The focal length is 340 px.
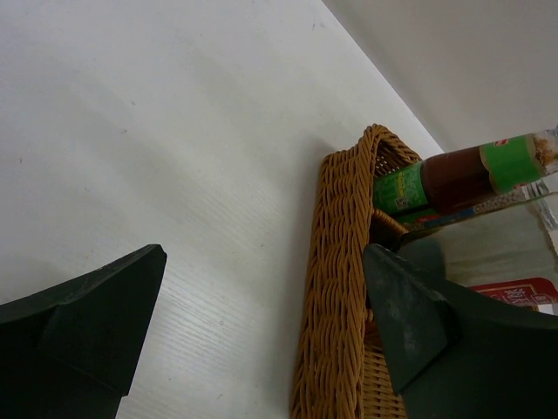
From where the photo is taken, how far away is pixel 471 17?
1.491 ft

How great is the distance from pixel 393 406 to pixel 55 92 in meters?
0.362

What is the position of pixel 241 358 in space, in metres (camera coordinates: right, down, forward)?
(-0.022, 0.099, 0.233)

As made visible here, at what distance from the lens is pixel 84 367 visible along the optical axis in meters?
0.089

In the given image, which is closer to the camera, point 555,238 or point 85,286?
point 85,286

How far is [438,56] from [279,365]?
0.497 m

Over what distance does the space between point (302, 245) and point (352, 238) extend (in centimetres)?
5.2

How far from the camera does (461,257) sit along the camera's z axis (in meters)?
0.232

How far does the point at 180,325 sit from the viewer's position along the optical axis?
0.697 feet

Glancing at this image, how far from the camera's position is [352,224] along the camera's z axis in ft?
0.890

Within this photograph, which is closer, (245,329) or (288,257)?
(245,329)

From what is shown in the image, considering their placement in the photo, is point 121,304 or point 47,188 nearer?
point 121,304

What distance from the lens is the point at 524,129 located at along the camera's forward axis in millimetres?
549

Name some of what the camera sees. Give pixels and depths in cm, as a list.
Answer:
- red sauce bottle [462, 171]: 26.2 cm

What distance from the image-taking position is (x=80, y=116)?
0.689ft

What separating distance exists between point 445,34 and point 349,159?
31.3 cm

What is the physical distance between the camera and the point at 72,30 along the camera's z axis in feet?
0.731

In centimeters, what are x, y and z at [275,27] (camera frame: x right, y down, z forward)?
(0.3, -20.5, 37.1)
